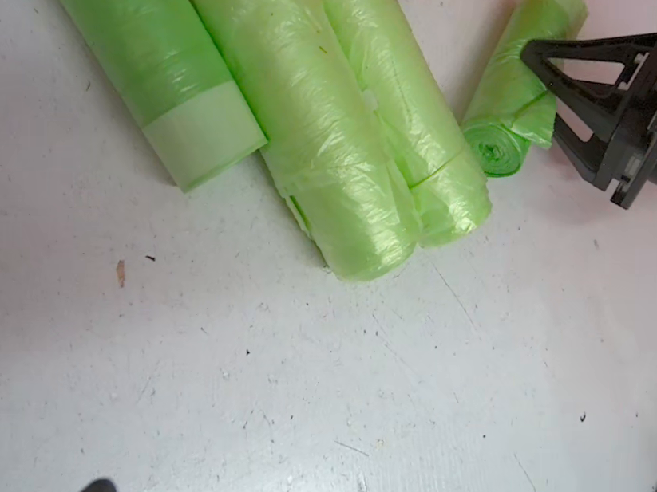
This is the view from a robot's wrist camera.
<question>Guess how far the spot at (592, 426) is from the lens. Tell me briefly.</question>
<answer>Roughly 0.368 m.</answer>
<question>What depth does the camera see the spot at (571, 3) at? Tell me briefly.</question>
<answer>Maybe 0.344 m.</answer>
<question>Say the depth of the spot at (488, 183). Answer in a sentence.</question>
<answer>It's roughly 0.341 m from the lens.</answer>
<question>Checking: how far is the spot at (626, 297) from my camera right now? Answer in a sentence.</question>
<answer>It's roughly 0.411 m from the lens.</answer>
